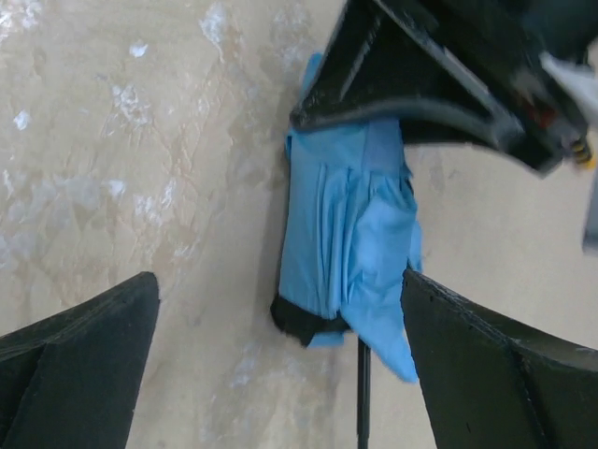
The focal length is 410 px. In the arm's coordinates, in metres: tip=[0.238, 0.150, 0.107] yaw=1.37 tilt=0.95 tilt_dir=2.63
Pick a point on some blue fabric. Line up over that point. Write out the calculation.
Blue fabric: at (351, 234)
Spot straight below the gripper: (213, 286)
Offset right in the image ≈ 0.057 m
Offset up in the image ≈ 0.029 m
Image right, in the arm's axes = (cos(yaw), sin(yaw)) = (cos(1.37), sin(1.37)) = (0.199, 0.980)
Image up, in the arm's axes = (-sin(yaw), cos(yaw)) = (-0.980, 0.199)
Move = offset right × image right + offset up × image up = 0.057 × (0.199, 0.980) + 0.029 × (-0.980, 0.199) = (-0.017, 0.062) m
New position = tip + move = (0.238, 0.150) + (-0.017, 0.062) = (0.221, 0.212) m
Length of the move = √((-0.017)² + 0.062²) = 0.064 m
Lined up already (within 0.02 m)? 0.064 ≥ 0.02, so no
